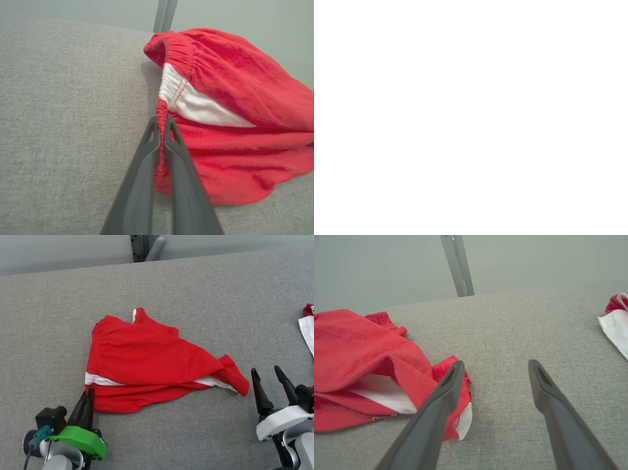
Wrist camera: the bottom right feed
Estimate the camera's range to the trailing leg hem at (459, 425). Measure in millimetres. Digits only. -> 137
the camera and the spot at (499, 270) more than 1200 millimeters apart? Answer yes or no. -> No
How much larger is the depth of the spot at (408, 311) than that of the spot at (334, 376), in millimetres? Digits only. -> 202
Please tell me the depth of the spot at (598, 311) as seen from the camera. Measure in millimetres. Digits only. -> 226
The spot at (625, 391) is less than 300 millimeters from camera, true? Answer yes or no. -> Yes
